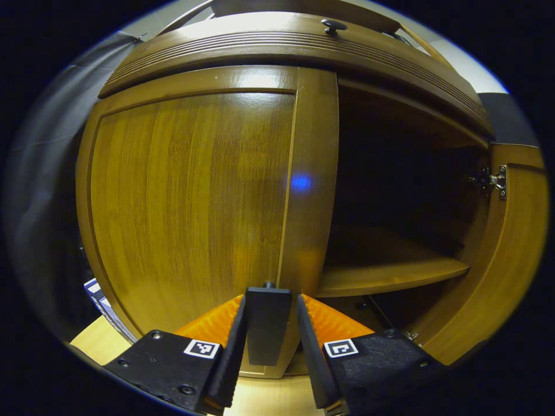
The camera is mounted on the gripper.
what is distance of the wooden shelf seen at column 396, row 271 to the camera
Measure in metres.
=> Close to 0.179 metres.
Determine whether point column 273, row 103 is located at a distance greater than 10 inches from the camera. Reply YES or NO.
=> NO
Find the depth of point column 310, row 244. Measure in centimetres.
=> I'd estimate 13.1 centimetres.
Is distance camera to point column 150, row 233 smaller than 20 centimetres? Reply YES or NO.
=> YES
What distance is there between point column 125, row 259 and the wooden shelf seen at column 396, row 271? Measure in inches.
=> approx 12.3 inches
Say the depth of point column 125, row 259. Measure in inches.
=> 5.6 inches, roughly.
